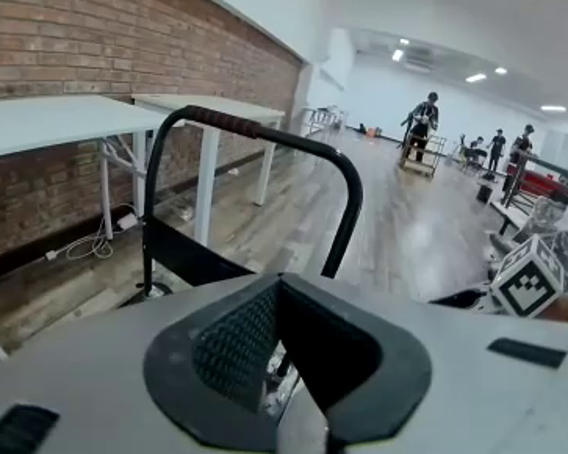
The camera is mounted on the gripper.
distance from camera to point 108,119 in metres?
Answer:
It's 0.52 meters away.
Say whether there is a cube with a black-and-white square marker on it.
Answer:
Yes, a white cube with a black-and-white marker is on the right side.
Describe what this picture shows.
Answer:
A wide-angle view from a gripper shows a black tubular handle in front of white tables along a brick wall, with several people farther back in a large room with a wood-look floor.
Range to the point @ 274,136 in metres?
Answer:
The camera is 0.43 meters from the point @ 274,136.
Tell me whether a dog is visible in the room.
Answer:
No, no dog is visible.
